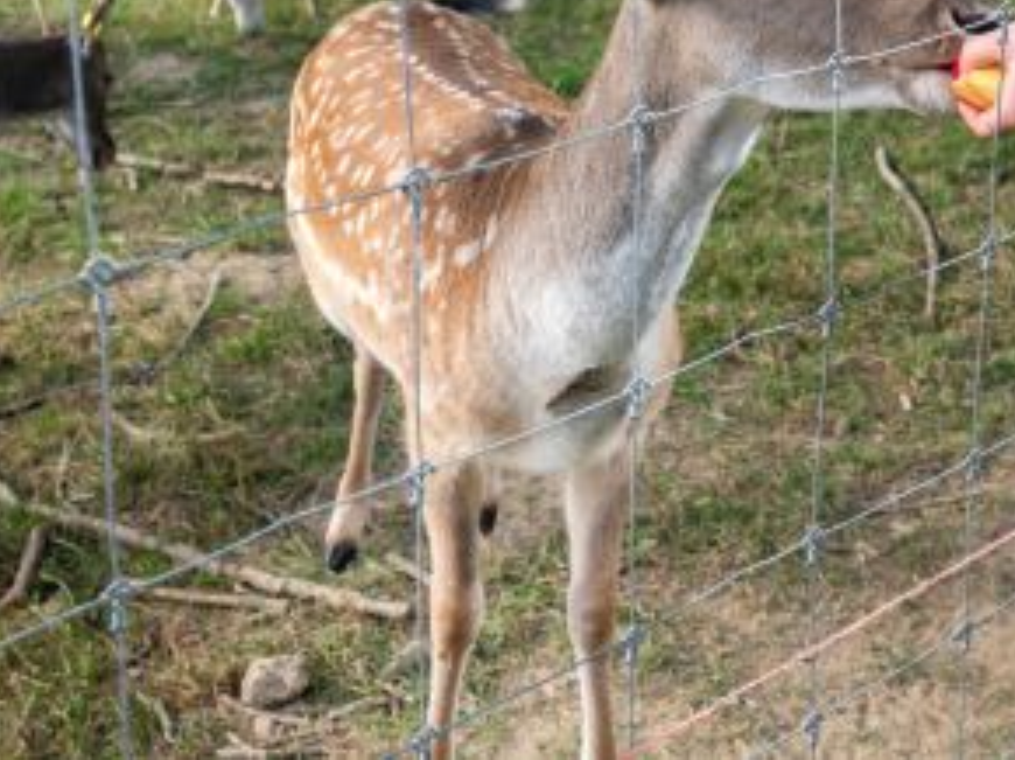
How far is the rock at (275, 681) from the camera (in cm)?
309.2
